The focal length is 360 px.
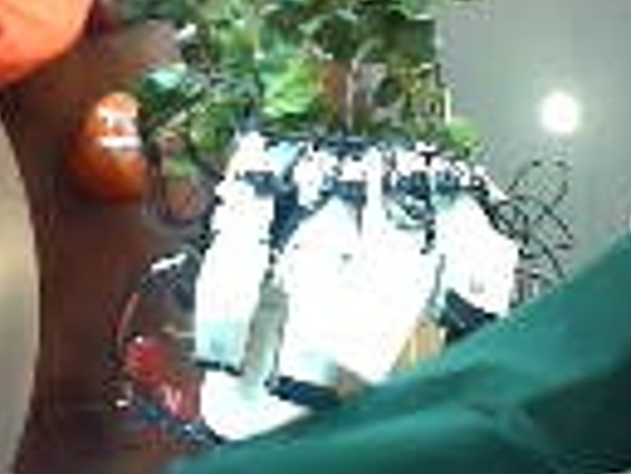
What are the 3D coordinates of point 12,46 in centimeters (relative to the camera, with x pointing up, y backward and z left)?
(69.8, -88.0, 99.2)

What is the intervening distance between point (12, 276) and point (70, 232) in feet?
4.897

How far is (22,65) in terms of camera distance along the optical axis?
38.94 inches

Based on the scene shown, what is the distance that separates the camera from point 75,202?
1749 millimetres

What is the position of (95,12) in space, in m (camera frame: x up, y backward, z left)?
(1.768, -2.155, 1.538)

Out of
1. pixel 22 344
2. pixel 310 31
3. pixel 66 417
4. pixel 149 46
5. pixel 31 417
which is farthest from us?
pixel 149 46

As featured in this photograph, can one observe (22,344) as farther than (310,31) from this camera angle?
No

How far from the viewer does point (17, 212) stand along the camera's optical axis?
0.457m

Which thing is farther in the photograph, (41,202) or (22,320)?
(41,202)

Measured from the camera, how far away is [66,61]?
6.201 feet

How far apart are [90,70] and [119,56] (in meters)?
0.762

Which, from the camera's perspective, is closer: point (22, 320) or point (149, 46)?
point (22, 320)

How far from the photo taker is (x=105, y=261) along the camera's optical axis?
1.945m

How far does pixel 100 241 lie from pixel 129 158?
0.648 m

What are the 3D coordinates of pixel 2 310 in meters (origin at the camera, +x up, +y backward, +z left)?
(-0.110, -0.386, 0.434)

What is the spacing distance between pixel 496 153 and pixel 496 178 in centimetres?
22.0

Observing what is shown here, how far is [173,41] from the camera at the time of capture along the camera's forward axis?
16.068ft

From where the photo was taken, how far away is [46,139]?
1569 millimetres

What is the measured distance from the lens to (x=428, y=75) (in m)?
1.699

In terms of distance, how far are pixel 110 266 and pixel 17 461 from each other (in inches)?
50.80

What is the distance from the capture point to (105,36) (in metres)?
2.535

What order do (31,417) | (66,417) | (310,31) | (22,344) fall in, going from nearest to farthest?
(22,344) → (31,417) → (66,417) → (310,31)

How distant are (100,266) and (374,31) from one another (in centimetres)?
187.9
